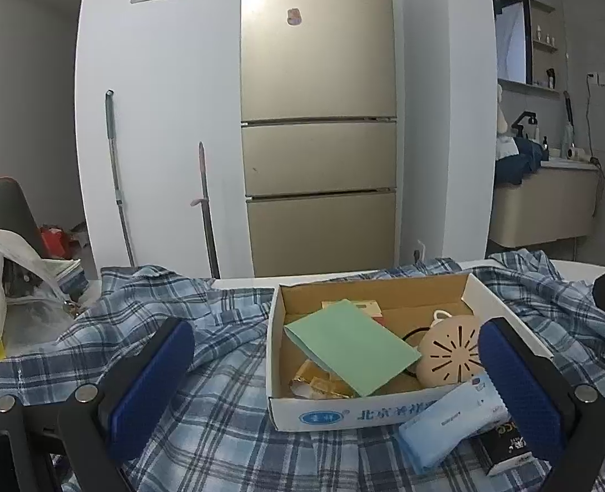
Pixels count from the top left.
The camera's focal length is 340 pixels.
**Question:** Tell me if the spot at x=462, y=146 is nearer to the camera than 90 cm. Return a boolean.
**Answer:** false

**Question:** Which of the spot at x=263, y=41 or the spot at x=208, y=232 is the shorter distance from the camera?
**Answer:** the spot at x=263, y=41

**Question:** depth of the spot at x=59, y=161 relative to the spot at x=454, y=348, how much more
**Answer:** 249 cm

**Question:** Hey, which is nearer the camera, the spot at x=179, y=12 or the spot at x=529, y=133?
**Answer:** the spot at x=179, y=12

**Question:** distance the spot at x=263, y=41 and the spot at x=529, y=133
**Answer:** 156 cm

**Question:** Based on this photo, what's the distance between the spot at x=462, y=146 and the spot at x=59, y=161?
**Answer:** 352 cm

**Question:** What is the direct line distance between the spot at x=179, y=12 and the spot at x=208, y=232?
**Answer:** 107 cm

